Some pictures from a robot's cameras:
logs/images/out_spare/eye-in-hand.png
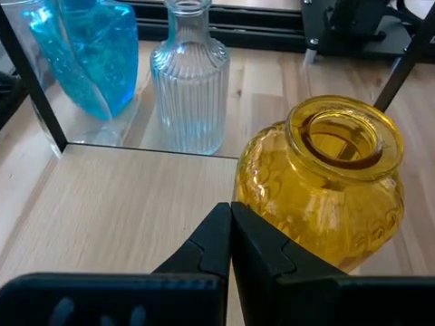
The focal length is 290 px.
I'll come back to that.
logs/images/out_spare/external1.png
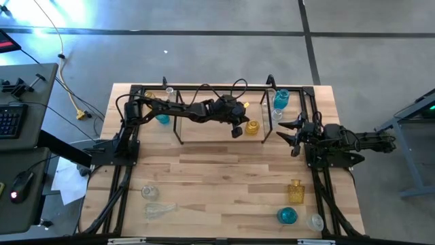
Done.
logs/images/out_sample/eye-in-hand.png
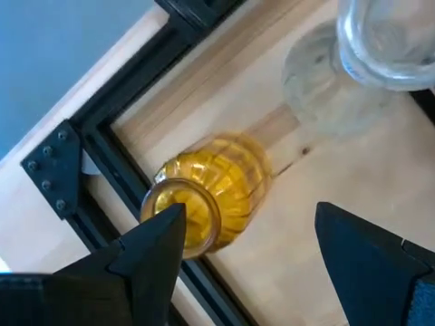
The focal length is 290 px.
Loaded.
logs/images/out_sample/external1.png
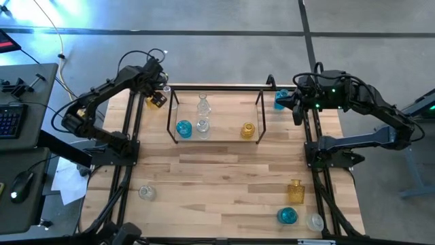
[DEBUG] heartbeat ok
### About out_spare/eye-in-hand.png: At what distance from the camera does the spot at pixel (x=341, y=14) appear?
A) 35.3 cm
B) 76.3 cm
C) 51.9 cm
A

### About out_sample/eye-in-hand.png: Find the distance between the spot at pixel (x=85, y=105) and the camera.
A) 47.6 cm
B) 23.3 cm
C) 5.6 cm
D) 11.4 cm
B

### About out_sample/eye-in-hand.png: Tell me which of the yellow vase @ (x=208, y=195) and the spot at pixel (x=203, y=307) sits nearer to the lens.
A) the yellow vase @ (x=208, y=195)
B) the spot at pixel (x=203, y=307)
A

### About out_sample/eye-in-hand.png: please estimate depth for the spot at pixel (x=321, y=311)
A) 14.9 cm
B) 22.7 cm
B

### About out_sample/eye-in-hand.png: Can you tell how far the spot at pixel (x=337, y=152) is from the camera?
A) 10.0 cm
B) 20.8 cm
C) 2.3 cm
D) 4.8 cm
B

